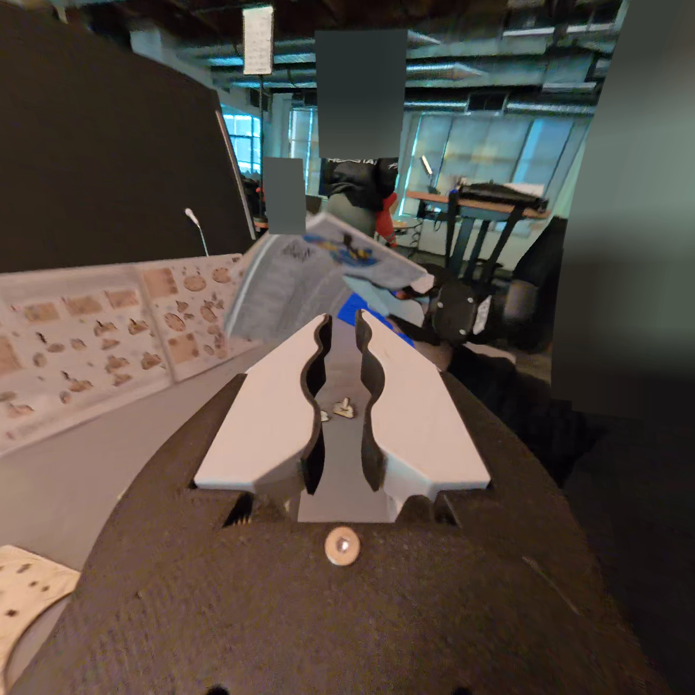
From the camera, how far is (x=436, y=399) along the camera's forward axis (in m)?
0.09

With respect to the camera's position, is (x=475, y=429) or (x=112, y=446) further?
(x=112, y=446)

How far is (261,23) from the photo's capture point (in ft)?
5.98

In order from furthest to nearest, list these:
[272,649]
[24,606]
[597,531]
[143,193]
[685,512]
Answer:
[143,193] → [597,531] → [685,512] → [24,606] → [272,649]

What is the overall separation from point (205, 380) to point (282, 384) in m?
0.40

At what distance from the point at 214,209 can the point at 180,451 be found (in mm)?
532

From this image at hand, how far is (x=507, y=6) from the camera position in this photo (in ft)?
10.13

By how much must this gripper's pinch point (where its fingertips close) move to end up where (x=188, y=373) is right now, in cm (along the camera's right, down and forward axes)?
(-23.8, 5.3, 28.2)

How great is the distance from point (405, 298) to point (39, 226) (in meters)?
0.41

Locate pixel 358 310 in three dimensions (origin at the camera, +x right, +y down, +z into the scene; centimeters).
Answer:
(0.6, -1.8, 14.3)

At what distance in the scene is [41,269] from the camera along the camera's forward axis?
1.026 ft

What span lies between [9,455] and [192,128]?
1.642 ft

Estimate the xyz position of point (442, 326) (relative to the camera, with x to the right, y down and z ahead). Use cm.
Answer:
(10.7, -2.4, 33.1)

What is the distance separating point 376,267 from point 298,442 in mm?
225

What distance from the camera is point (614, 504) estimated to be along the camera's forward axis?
0.27 m

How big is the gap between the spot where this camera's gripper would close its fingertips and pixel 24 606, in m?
0.28

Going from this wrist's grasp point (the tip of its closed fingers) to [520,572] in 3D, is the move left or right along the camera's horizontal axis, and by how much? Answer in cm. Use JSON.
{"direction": "right", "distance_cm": 2.8}

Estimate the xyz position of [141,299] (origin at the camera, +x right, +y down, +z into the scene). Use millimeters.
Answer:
(-270, -63, 382)

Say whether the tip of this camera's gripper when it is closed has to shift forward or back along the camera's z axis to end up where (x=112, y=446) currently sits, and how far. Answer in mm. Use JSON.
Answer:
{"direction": "forward", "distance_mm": 161}

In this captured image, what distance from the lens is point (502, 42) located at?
11.278 ft

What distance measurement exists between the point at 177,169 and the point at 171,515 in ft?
1.78

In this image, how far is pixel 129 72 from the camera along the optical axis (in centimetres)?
39.5

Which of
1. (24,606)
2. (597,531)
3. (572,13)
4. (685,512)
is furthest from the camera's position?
(572,13)

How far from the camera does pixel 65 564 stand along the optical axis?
21.8 centimetres

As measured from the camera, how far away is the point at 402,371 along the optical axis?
0.10 meters

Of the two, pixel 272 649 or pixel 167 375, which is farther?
pixel 167 375

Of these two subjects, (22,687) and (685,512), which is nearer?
(22,687)
